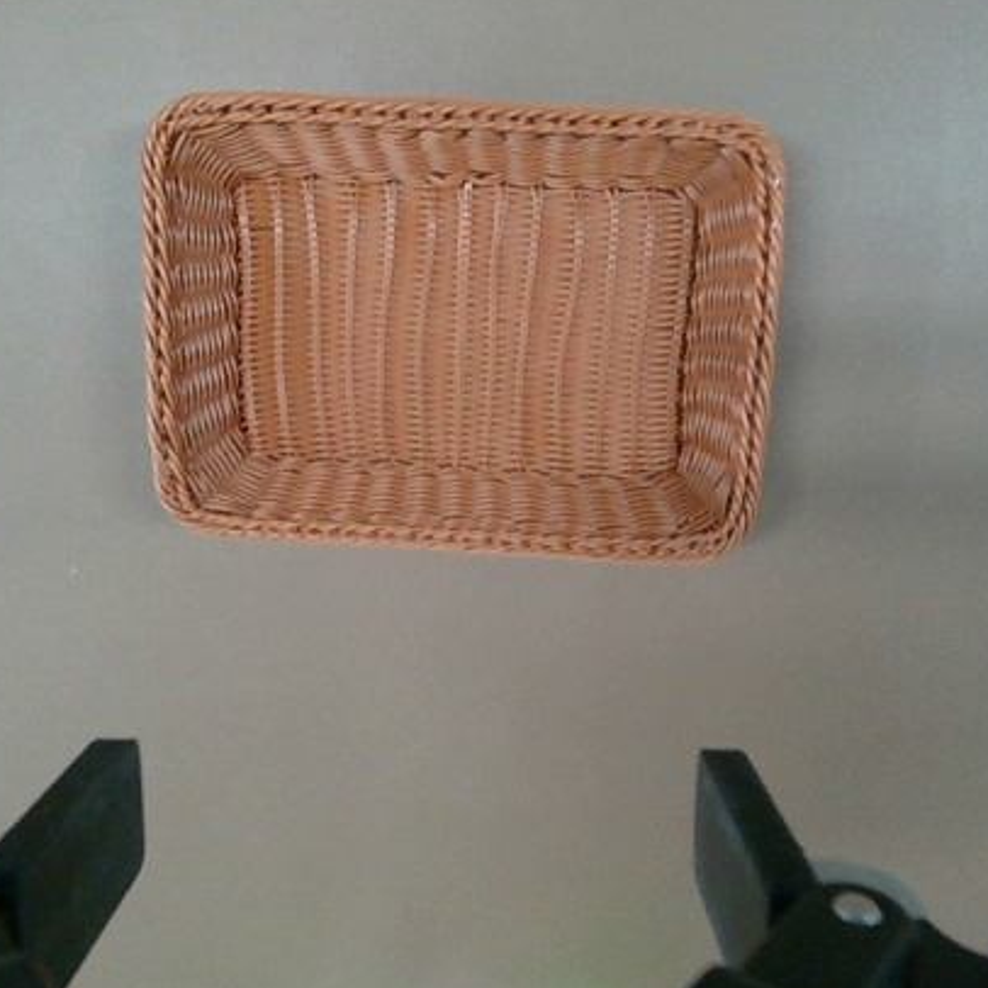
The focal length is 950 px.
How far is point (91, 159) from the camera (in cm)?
56.5
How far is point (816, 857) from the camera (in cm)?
63.2
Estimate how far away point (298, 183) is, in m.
0.558
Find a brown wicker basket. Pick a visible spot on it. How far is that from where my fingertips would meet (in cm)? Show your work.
Where the fingertips would meet: at (420, 800), depth: about 16.4 cm
Brown wicker basket: at (448, 322), depth: about 57.2 cm
Forward = object depth - fingertip depth = 57.2 - 16.4 = 40.8 cm
Right of the fingertips: about -0.8 cm
Down from the fingertips: about -13.6 cm
Total distance = sqrt(forward^2 + right^2 + down^2) = sqrt(40.8^2 + (-0.8)^2 + (-13.6)^2) = 43.0 cm
